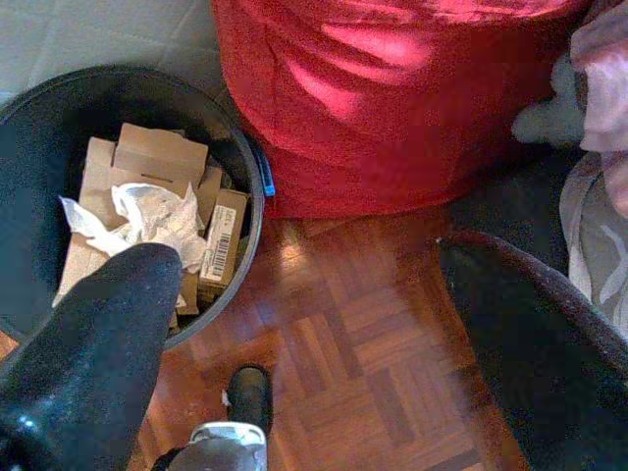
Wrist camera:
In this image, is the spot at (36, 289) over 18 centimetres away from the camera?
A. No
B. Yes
B
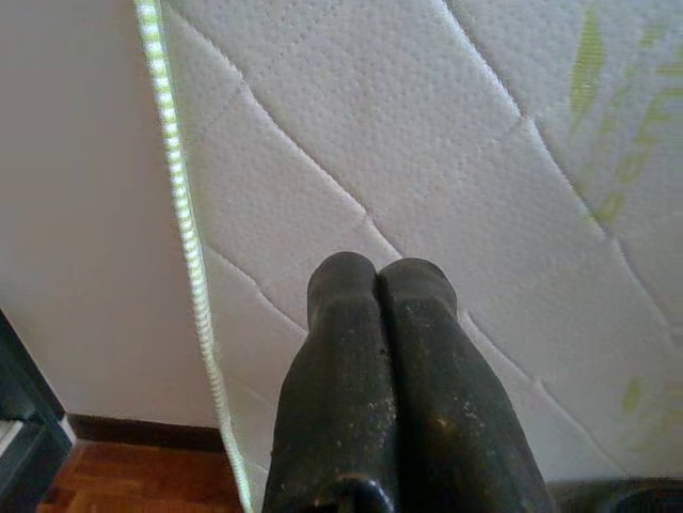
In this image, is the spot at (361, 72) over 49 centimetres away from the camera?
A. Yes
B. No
B
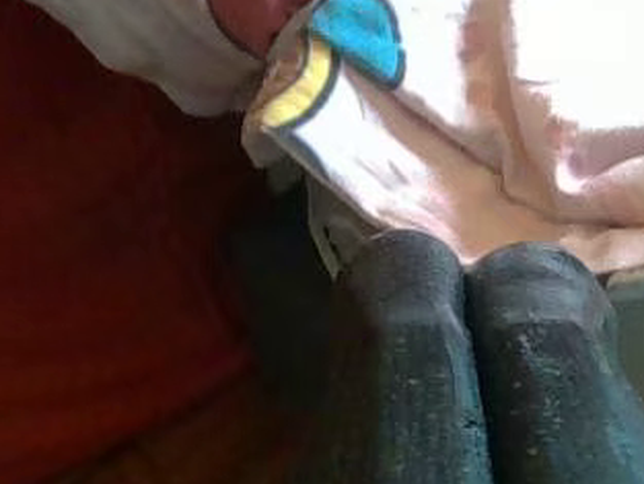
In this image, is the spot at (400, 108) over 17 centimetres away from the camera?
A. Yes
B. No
A
